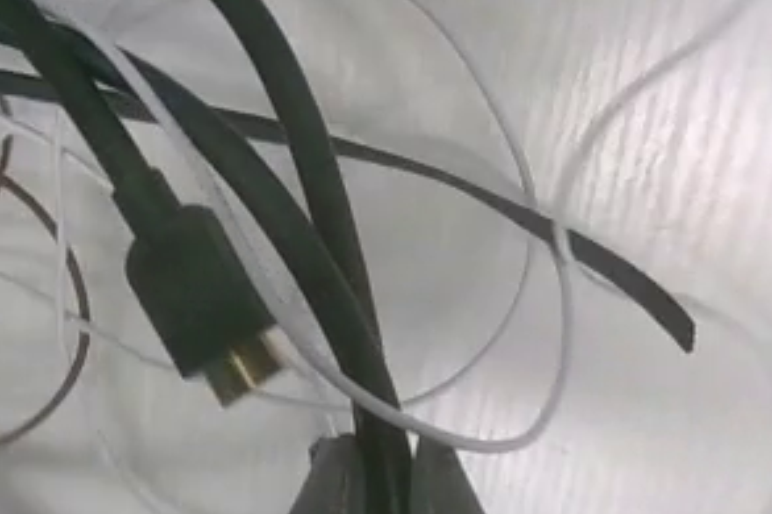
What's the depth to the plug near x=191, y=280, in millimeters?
134 mm.
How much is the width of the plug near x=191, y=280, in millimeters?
14 mm.
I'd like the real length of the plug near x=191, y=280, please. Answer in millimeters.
25 mm.
